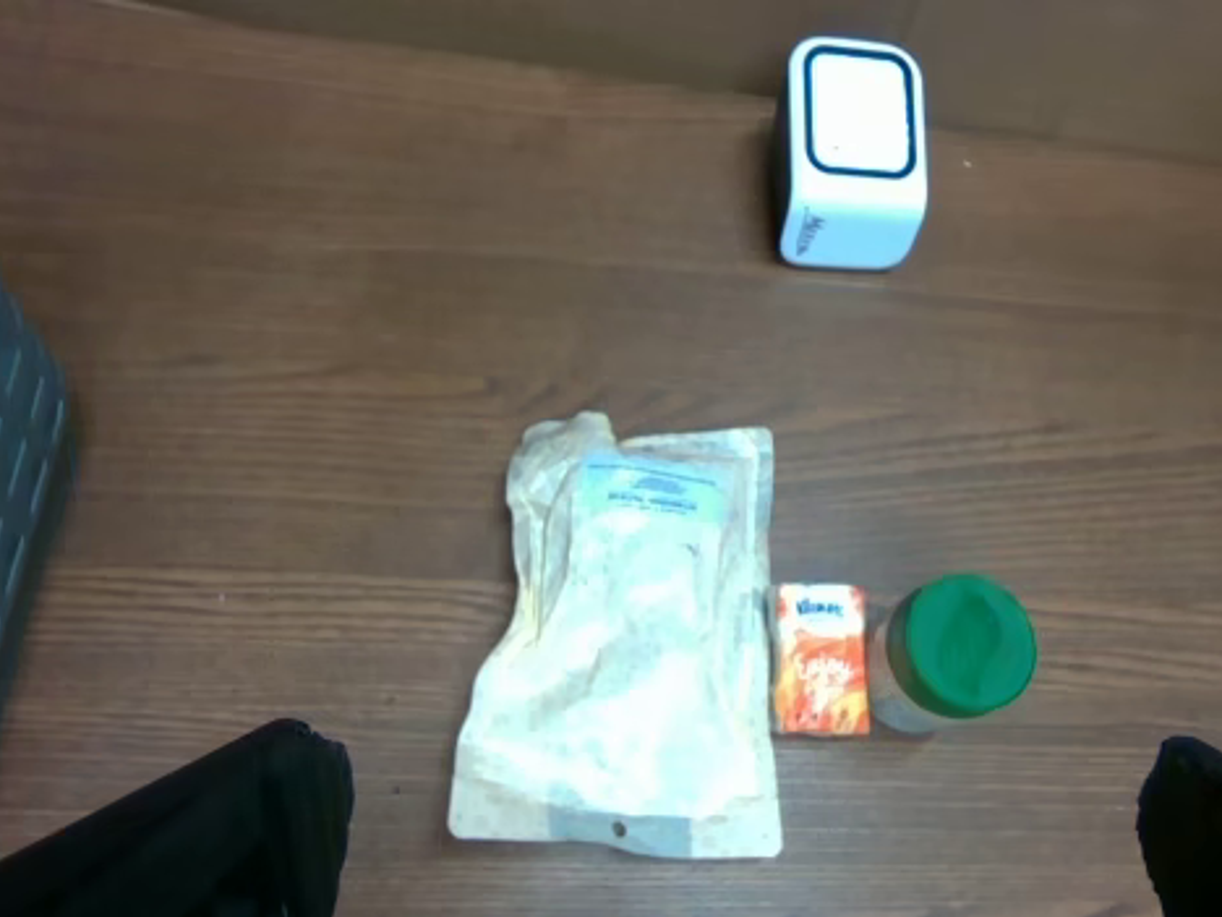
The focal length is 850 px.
Give me the width of the bottle located at (951,651), please.
~80 millimeters.
For the pale pouch located at (614,753) and the white barcode scanner located at (852,103), which is farther from the camera?
The white barcode scanner.
Where along the depth axis is the bottle located at (951,651), counting from the camera?
~392 millimeters.
